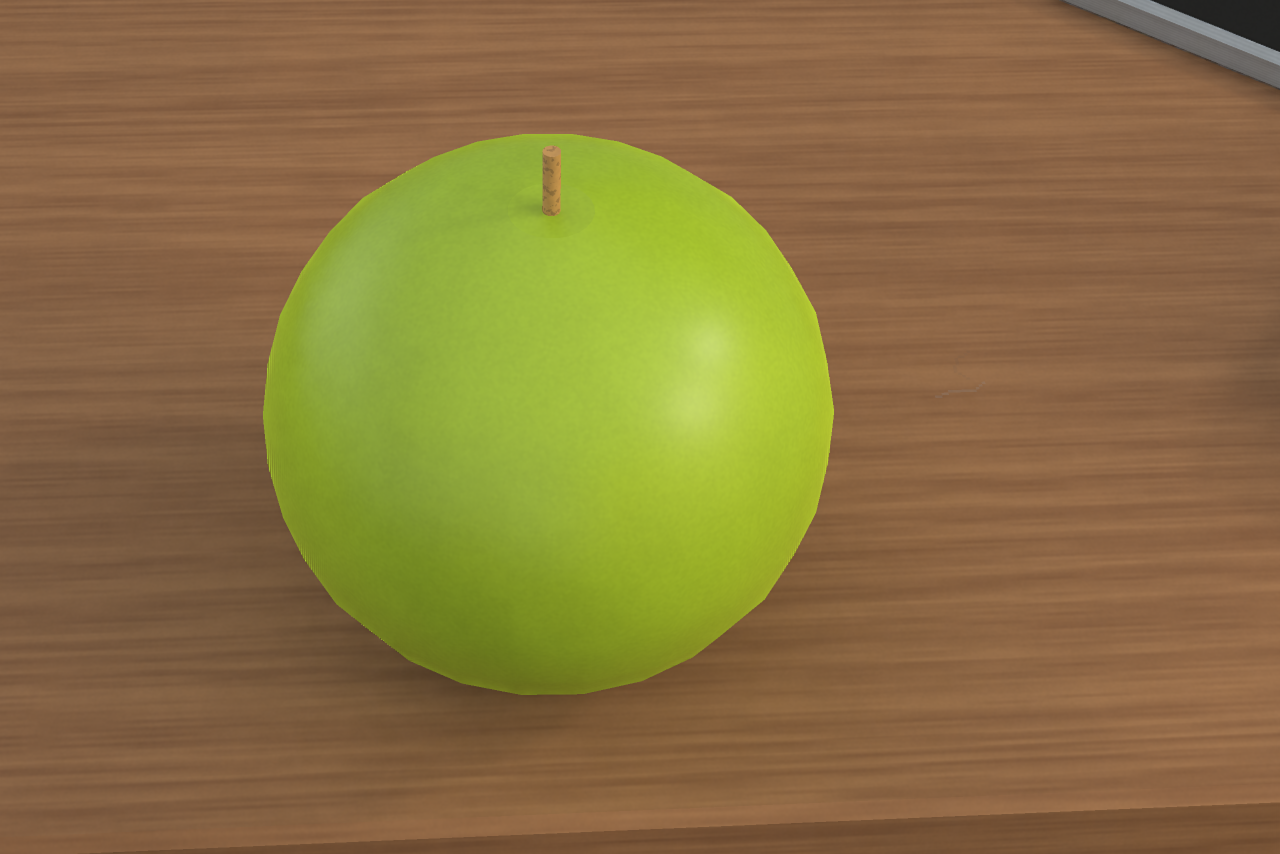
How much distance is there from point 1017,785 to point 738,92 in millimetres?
174

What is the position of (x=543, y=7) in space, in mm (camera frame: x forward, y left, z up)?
(513, 20, 86)

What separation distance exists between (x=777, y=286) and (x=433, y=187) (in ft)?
0.165

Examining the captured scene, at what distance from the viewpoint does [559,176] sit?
34.0 cm

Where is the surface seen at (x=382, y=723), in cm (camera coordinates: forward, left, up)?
(37.8, 3.9, -4.5)

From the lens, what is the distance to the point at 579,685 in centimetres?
35.8

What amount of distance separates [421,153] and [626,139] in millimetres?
39

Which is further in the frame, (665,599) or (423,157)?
(423,157)

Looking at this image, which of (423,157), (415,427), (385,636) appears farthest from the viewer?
(423,157)

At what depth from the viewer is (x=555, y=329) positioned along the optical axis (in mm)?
333

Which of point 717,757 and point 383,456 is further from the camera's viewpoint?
point 717,757

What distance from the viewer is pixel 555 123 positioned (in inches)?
19.12

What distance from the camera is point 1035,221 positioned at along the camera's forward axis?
469 millimetres

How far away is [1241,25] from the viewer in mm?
502

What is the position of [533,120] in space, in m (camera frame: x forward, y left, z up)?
(0.486, 0.021, 0.059)

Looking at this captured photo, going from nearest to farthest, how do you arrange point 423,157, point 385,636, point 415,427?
1. point 415,427
2. point 385,636
3. point 423,157

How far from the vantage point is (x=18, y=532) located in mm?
404

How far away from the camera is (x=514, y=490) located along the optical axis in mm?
332

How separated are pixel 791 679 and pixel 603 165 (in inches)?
3.41

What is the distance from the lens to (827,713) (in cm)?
38.2

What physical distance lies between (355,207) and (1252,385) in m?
0.167

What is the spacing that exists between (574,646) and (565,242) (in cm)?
5.5

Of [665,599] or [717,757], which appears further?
[717,757]
